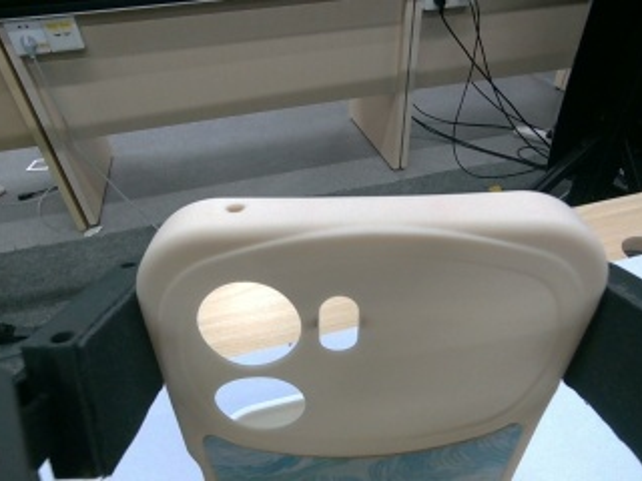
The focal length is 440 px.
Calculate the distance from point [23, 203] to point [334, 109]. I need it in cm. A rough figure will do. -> 147 centimeters
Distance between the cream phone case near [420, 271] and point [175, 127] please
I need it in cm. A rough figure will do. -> 231 centimeters
